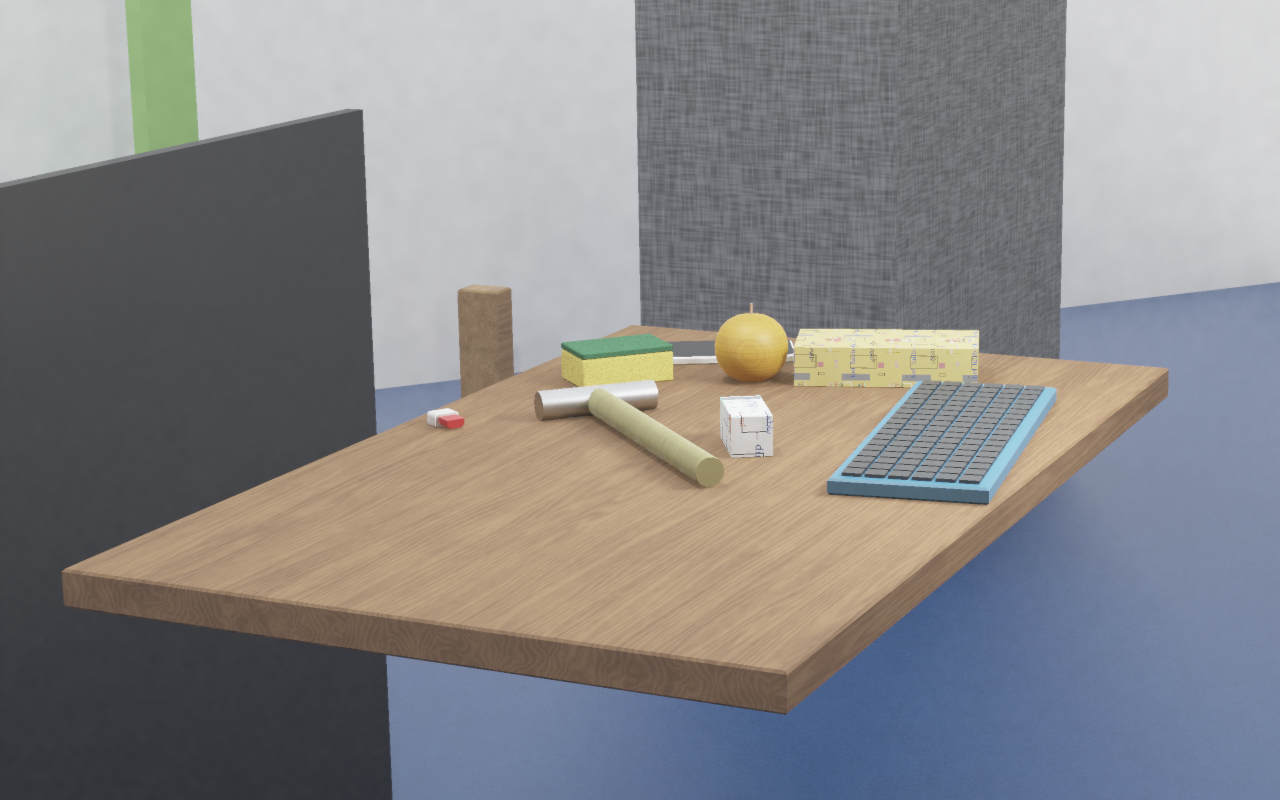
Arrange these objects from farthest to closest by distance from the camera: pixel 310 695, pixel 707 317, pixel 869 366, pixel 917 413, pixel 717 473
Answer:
pixel 707 317
pixel 310 695
pixel 869 366
pixel 917 413
pixel 717 473

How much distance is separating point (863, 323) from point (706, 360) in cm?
140.0

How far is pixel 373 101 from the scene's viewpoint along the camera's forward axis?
5.157 metres

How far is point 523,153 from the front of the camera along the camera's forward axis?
532.0 cm

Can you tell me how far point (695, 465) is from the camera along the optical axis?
6.751 ft

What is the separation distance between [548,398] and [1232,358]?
341.5 cm

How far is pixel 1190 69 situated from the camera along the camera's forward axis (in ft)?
19.696

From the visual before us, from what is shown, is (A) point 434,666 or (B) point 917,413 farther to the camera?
(A) point 434,666

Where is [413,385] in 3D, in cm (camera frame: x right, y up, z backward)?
(-47.2, 3.0, -531.3)

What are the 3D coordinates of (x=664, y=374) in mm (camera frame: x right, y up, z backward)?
(23, 24, -2435)

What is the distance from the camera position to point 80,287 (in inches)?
94.10

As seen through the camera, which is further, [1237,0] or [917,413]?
[1237,0]

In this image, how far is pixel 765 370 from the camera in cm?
240.6

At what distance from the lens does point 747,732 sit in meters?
3.314

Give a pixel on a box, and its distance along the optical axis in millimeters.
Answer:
(884,357), 2390 millimeters

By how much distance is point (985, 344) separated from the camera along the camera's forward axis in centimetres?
425.5

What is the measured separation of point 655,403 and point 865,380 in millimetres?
214

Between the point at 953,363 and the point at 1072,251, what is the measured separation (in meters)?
3.666
